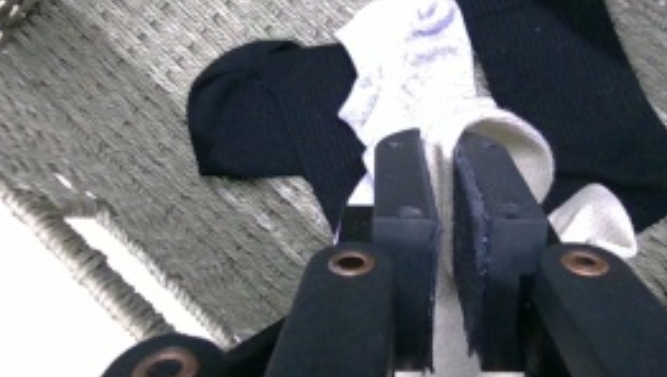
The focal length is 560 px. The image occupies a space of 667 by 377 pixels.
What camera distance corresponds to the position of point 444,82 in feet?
0.921

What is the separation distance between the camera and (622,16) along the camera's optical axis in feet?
0.894

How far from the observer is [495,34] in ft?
0.913

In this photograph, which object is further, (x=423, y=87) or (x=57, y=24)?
(x=57, y=24)

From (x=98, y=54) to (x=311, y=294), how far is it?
30.2 centimetres

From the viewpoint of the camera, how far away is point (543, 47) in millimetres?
274

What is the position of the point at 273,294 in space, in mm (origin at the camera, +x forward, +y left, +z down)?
(304, 31, 55)

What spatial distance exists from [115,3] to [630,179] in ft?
0.976

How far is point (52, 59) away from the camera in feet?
1.086

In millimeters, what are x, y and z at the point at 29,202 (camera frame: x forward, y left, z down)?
(210, 109, 4)

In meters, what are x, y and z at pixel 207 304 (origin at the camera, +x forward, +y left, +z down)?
(0.249, 0.053, 0.049)

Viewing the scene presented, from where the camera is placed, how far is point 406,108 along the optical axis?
272 millimetres

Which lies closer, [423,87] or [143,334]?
[143,334]

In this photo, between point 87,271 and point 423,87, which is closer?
point 87,271

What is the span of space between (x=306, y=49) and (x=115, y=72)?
4.49 inches

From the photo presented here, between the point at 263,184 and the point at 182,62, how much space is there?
0.280ft

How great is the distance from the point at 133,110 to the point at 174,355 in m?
0.282

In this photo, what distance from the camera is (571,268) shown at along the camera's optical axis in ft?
0.233

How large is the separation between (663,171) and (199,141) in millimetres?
239

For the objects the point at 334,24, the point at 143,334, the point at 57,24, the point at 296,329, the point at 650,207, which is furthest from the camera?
the point at 57,24

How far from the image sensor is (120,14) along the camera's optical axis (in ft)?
1.063

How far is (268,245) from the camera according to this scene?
305mm

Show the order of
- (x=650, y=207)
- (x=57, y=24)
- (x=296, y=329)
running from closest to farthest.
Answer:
(x=296, y=329) < (x=650, y=207) < (x=57, y=24)
